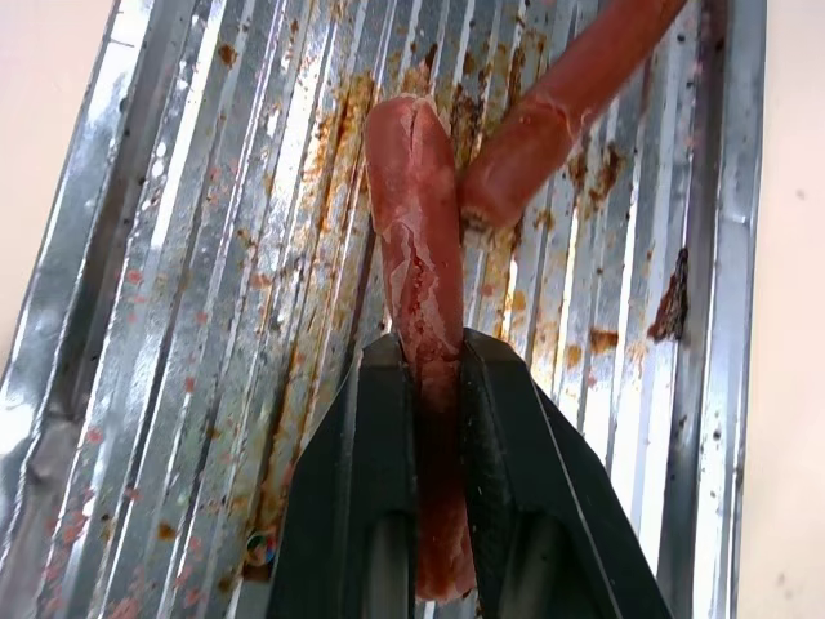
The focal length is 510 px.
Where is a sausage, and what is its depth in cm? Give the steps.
Position in the image: (534, 141)
Opposite edges: (539, 79), (590, 120)
Span in pixels = sqrt((590 - 539)^2 + (120 - 79)^2) = 65 px
Physical span: about 1.4 cm
Depth = focal length * physical span / span in pixels = 510 * 1.4 / 65 = 11.0 cm
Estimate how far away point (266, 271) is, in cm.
10.8
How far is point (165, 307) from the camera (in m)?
0.10
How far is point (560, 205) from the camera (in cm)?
11.1
